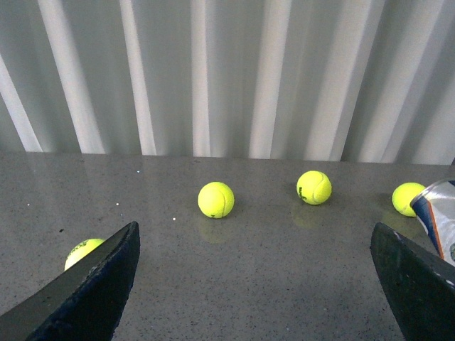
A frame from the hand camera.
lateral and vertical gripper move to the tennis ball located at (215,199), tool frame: 2.8cm left, 21.9cm down
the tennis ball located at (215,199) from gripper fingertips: 40.3cm
